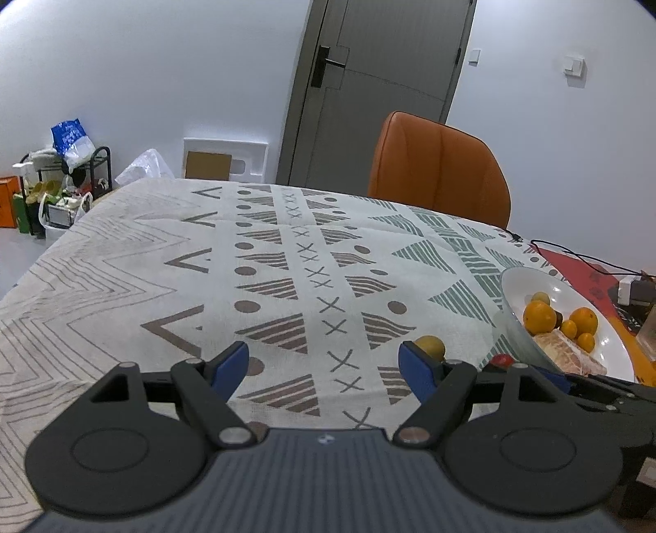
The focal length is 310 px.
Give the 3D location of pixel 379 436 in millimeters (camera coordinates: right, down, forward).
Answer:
(12, 35, 59)

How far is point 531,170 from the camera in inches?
38.01

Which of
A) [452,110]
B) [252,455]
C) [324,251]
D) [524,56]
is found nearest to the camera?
[252,455]

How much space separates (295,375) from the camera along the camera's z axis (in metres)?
0.185

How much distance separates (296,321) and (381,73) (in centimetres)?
160.1

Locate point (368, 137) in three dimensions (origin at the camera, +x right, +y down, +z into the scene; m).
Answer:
(0.235, -0.744, 1.546)

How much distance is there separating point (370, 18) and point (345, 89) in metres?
0.449

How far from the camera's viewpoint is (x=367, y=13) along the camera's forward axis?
1.132 m

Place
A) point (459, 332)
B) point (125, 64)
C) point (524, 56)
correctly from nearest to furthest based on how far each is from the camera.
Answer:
point (459, 332), point (524, 56), point (125, 64)

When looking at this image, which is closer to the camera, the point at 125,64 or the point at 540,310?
the point at 540,310

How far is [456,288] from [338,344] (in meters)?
0.165

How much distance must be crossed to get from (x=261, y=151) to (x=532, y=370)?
5.293 ft

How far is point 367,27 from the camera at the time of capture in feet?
3.872

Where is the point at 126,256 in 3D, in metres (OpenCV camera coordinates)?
(-0.181, -0.015, 0.236)

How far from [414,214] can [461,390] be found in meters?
0.424

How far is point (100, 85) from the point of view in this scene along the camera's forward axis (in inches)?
42.00

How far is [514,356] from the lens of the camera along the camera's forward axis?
0.774ft

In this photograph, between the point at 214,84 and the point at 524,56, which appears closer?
the point at 524,56

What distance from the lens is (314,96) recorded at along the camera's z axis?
1381 millimetres

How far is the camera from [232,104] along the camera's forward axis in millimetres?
1334

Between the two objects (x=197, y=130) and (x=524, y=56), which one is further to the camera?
(x=197, y=130)

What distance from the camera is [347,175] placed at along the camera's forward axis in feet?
5.431

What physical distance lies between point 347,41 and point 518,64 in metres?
0.852
